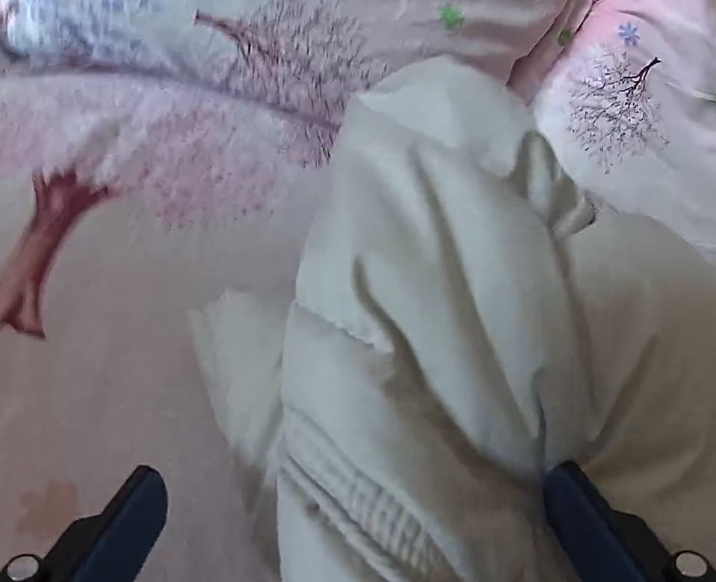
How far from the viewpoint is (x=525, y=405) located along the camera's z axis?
101 mm

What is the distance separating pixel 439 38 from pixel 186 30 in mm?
173

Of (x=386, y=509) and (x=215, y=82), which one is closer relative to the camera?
(x=386, y=509)

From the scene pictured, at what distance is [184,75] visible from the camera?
0.266m

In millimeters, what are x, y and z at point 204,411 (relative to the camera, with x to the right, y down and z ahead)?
(-55, 42, 153)

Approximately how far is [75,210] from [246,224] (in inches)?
3.30

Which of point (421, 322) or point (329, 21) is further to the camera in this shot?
point (329, 21)

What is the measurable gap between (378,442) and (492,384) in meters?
0.030

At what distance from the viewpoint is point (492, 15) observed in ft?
1.005

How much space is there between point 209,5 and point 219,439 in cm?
25.0

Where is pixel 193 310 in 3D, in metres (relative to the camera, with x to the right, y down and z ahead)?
(-0.066, 0.007, 0.177)

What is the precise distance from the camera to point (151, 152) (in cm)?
22.4

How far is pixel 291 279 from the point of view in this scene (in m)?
0.211

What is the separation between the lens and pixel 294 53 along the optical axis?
268 millimetres

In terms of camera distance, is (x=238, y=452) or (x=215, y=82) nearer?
(x=238, y=452)

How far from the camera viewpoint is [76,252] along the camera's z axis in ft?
0.547

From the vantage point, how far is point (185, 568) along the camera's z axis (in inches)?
4.54

